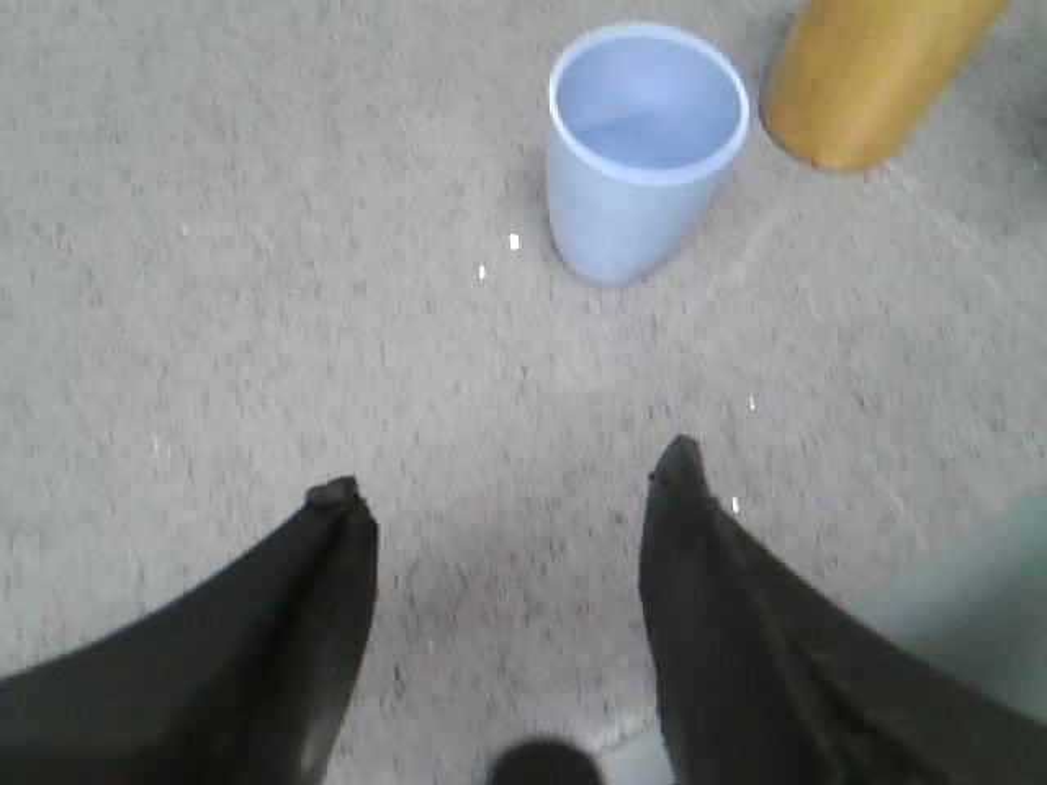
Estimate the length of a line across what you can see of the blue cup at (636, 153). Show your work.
Real size ~ 7.0 cm
Endpoints: (549, 150), (733, 158)
Size in the image = sqrt((733 - 549)**2 + (158 - 150)**2) = 184 px
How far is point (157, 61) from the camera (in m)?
0.447
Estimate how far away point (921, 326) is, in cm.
39.5
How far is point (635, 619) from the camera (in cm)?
33.0
